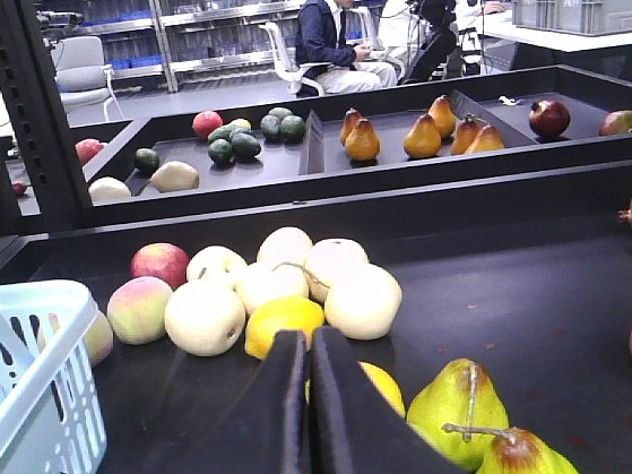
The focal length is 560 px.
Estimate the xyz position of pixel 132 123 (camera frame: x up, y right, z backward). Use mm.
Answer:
(300, -485, -1476)

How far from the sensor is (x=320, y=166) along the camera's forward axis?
1.161 m

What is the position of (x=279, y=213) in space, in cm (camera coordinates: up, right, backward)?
(3.4, -5.3, -80.7)

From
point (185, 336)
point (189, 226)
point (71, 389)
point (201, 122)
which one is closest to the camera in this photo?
point (71, 389)

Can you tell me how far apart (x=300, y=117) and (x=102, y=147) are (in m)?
0.526

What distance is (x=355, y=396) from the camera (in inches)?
3.48

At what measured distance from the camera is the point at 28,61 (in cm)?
75.3

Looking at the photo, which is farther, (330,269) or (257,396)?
(330,269)

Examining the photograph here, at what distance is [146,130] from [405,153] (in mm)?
690

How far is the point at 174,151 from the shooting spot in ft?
4.711

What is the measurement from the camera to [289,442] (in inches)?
2.97

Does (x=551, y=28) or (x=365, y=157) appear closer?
(x=365, y=157)

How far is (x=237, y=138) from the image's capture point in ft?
4.215

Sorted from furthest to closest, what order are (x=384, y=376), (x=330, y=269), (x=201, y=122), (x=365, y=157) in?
1. (x=201, y=122)
2. (x=365, y=157)
3. (x=330, y=269)
4. (x=384, y=376)

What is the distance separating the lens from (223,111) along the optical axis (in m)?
1.547

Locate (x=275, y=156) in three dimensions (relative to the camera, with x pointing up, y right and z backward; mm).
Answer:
(188, -96, -1309)

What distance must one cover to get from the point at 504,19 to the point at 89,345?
284.8 cm

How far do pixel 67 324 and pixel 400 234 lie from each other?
1.748 ft

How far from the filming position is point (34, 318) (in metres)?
0.475

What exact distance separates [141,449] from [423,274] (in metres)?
0.395

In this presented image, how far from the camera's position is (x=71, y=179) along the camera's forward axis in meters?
0.838

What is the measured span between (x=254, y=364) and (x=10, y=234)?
0.522m

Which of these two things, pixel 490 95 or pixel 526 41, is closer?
pixel 490 95
